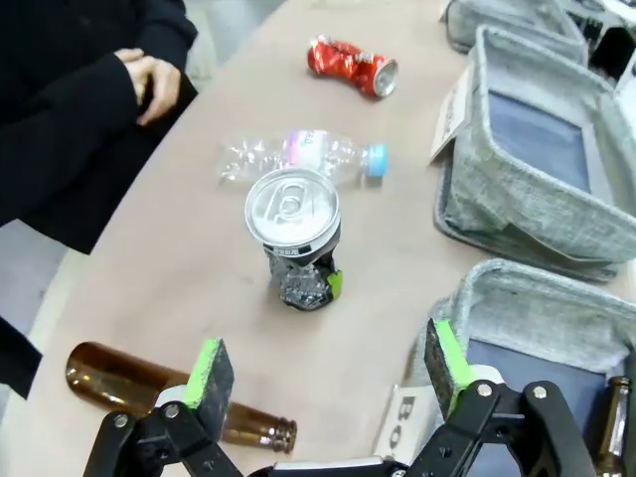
Is it the case that the point at [331, 84] lies farther from the camera than the point at [478, 194]? Reply YES or NO.
YES

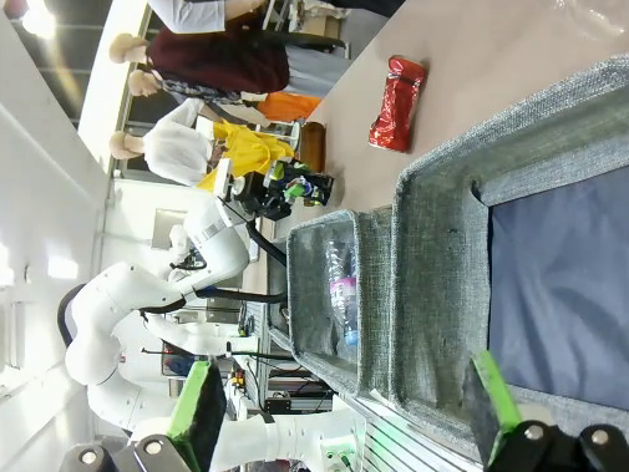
Is it the case that the point at [143, 233] lies farther from the camera than the point at [605, 179]? Reply YES or NO.
YES

